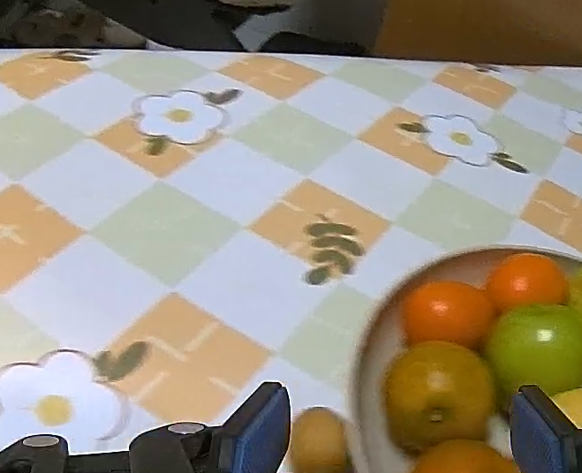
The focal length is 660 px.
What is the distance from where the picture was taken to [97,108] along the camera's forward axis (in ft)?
1.252

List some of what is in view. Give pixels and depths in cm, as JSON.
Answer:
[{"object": "table", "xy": [61, 194], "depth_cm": 32.5}, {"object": "pale plate", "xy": [370, 397], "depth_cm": 24.9}]

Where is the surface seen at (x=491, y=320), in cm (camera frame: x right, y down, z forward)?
(8.4, 3.6, 26.9)

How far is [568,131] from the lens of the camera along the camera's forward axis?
0.458 metres

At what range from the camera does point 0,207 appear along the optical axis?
12.22 inches

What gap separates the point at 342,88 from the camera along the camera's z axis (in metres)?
0.440

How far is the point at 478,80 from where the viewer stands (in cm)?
48.9

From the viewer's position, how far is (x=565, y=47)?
1.972 ft

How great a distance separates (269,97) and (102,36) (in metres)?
1.005

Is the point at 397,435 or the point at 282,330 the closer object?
the point at 397,435

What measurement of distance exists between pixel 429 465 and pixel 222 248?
15.3 cm

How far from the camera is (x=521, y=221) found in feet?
1.208

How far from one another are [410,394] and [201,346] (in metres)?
0.093

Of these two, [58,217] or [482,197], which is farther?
[482,197]

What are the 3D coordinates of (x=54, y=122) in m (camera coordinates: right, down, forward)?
(-0.140, -0.066, 0.366)

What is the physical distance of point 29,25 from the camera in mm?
1196

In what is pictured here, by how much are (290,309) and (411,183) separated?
0.124 m

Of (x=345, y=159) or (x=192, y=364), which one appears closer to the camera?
(x=192, y=364)
